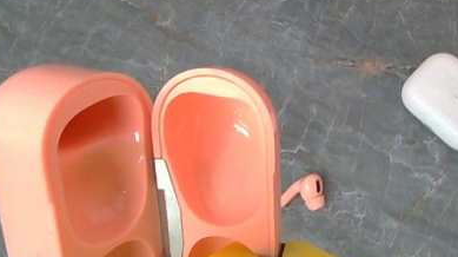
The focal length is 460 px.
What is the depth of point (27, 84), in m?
0.075
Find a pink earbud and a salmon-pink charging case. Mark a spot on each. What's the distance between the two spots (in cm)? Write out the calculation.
Pink earbud: pixel (310, 185), depth ≈ 28.0 cm
Salmon-pink charging case: pixel (77, 137), depth ≈ 7.6 cm
Offset across the image ≈ 7.3 cm
Depth offset = 28.0 − 7.6 = 20.4 cm
Straight-line distance = √(offset across the image² + depth offset²) = √(7.3² + 20.4²) = 21.7 cm
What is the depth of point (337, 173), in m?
0.294
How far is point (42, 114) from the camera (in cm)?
6.8
